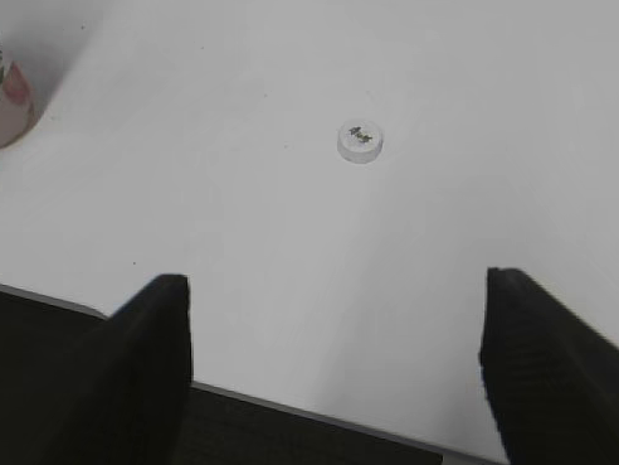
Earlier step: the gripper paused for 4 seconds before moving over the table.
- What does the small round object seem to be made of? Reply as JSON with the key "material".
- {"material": "plastic"}
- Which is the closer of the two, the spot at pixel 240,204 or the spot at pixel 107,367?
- the spot at pixel 107,367
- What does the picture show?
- A small, round white object with a dark mark on top sits on a white table between two dark gripper fingers, with part of a pinkish object at the left edge.
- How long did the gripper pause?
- 4 seconds
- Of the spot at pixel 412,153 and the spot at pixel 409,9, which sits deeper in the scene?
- the spot at pixel 409,9
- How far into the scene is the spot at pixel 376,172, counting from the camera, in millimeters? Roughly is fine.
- about 412 millimetres
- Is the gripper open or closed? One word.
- Open
